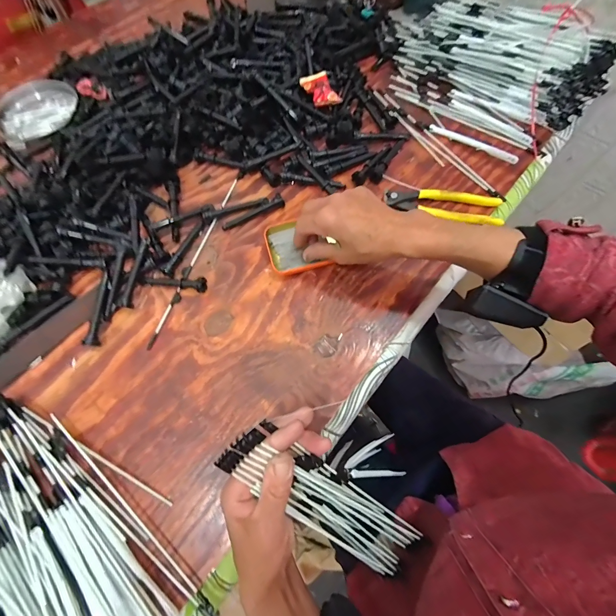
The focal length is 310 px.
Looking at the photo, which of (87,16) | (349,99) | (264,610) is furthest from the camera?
(87,16)

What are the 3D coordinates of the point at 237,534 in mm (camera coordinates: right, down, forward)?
(-59, 190, 258)

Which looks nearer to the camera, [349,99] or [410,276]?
[410,276]

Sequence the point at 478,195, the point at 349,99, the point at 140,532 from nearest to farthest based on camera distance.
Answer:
the point at 140,532, the point at 478,195, the point at 349,99

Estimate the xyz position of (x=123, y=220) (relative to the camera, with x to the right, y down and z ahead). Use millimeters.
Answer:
(-258, -123, 429)

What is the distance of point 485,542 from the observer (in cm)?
26.0

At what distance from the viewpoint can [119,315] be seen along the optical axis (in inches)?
15.57

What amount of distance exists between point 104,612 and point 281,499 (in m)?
0.170

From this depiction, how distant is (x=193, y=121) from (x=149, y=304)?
12.05 inches

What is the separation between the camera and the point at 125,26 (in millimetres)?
650

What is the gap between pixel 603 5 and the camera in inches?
23.21

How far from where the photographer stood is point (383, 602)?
1.267 feet

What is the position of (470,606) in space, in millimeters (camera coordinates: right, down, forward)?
(122, 224, 230)

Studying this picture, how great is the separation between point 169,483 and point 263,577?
0.136 meters

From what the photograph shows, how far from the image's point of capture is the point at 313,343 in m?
0.378

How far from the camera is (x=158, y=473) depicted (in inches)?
12.98

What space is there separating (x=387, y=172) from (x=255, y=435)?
0.418m

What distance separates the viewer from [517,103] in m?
0.514

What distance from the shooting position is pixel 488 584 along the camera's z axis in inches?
8.95

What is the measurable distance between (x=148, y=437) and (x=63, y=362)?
5.97 inches

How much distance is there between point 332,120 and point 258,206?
20.1 centimetres

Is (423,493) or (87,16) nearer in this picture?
(423,493)
